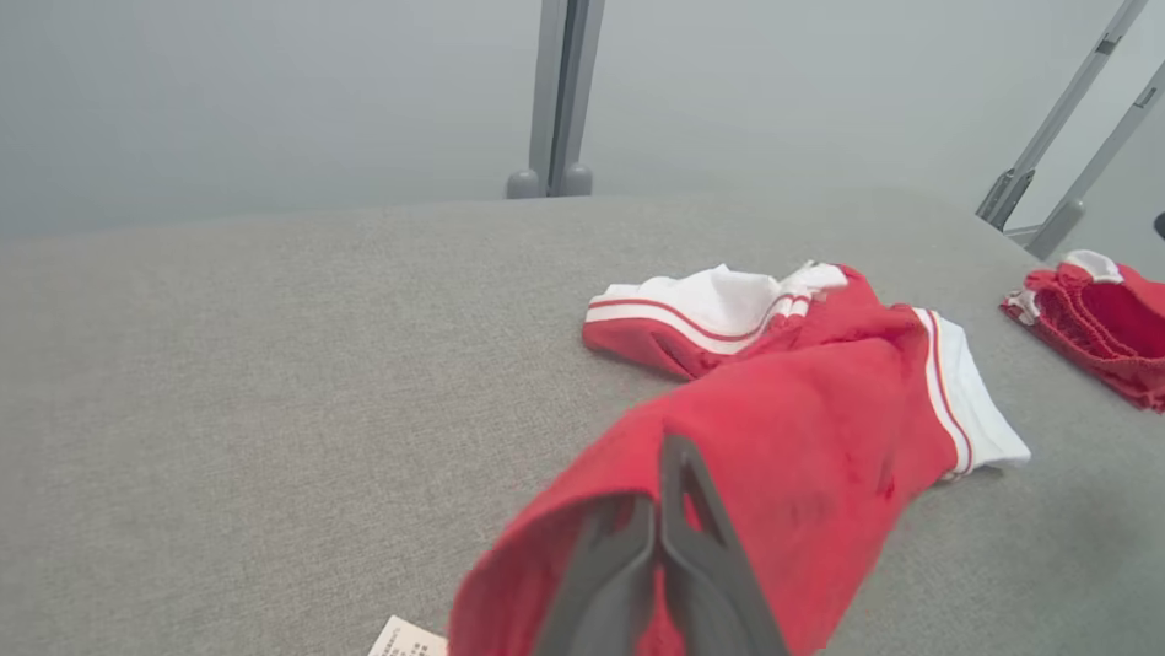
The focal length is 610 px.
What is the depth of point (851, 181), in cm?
102.9
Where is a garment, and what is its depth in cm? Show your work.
Position in the image: (1107, 317)
Edge pixels: (1087, 372), (1151, 280)
Apparent size = √((1151 - 1087)² + (372 - 280)²) = 112 px
Actual size ≈ 8.5 cm
Distance from the camera = focal length × actual size / apparent size = 610 × 8.5 / 112 = 46.3 cm
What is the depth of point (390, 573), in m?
0.231
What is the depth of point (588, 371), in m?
0.326
